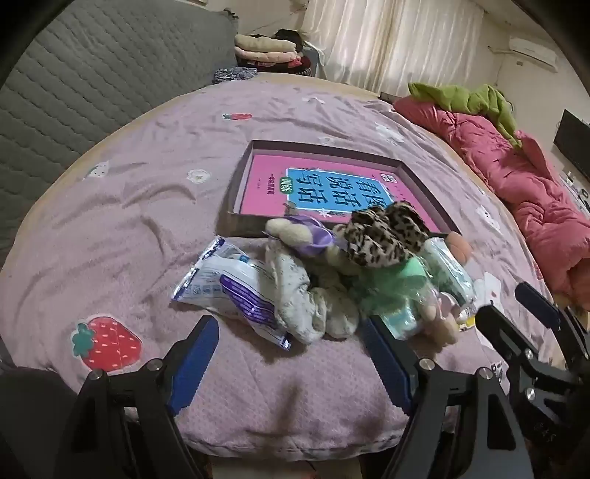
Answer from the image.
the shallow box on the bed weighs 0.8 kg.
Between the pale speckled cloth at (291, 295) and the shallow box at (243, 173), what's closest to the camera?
The pale speckled cloth
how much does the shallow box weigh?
0.8 kg
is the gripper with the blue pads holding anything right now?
no, there's nothing between its fingers.
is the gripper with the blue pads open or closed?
it's open
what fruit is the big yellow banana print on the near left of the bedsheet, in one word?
strawberry
